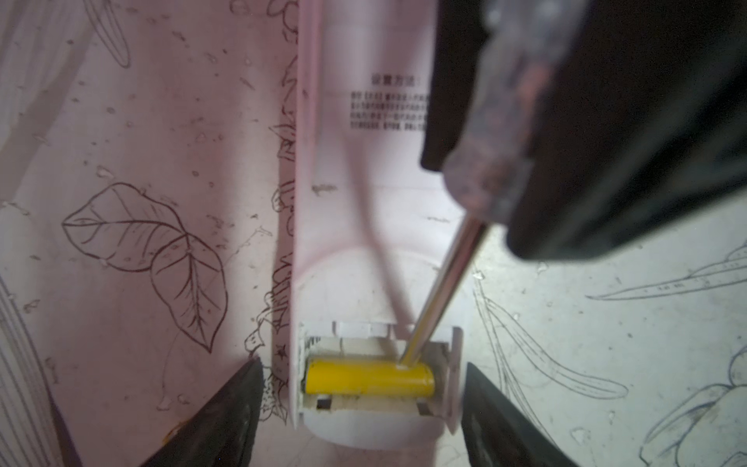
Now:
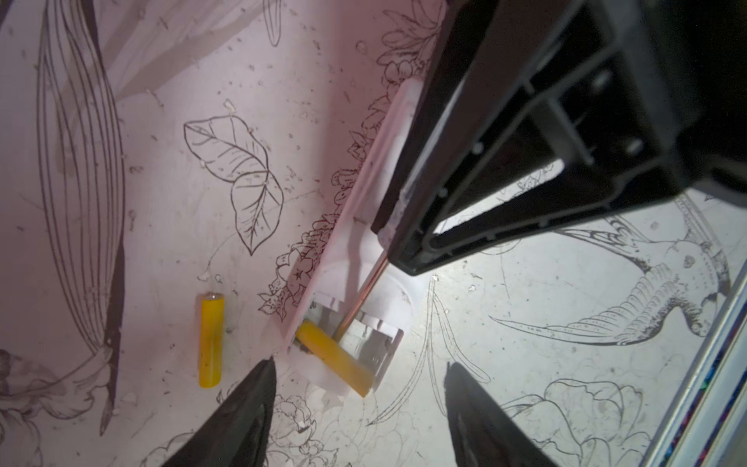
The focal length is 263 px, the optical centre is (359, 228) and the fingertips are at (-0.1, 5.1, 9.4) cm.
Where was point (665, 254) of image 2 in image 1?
out of view
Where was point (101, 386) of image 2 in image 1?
out of view
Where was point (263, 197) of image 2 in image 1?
[194, 270]
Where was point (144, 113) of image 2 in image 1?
[12, 231]
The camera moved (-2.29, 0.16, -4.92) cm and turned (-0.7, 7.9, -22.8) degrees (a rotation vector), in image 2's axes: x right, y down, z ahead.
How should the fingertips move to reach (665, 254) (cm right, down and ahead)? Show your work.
Match in image 1: out of view, so can't triangulate
Depth by eye: about 16.9 cm
Right of the camera: about 19.8 cm
Down from the camera: about 1.6 cm
Offset = (right, down, depth) - fingertips = (19.8, 1.6, 16.9) - (-0.1, 5.1, 9.4) = (19.9, -3.5, 7.5) cm
Between the fingers? no
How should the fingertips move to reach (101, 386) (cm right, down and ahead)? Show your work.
Match in image 1: out of view, so can't triangulate
Depth by eye: about 13.5 cm
Right of the camera: about -13.2 cm
Down from the camera: about 7.6 cm
Offset = (right, down, depth) - fingertips = (-13.2, 7.6, 13.5) - (-0.1, 5.1, 9.4) = (-13.1, 2.5, 4.1) cm
Between the fingers? no
